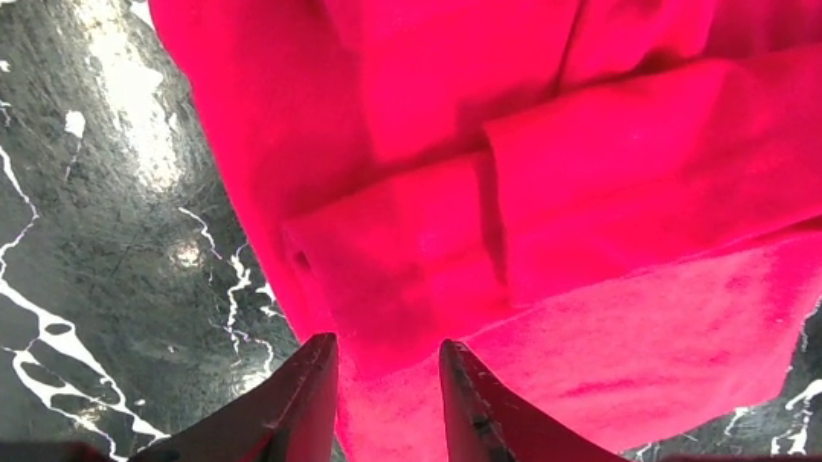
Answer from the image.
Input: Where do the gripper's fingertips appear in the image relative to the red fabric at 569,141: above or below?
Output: The gripper's fingertips appear below the red fabric at 569,141 in the image.
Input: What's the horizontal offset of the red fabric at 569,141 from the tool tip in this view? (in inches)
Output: 1.8 inches right.
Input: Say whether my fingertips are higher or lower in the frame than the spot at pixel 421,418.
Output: In the frame, the fingertips appear higher than the spot at pixel 421,418.
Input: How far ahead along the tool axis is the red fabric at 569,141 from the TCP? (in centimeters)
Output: About 4.1 centimeters along the axis.
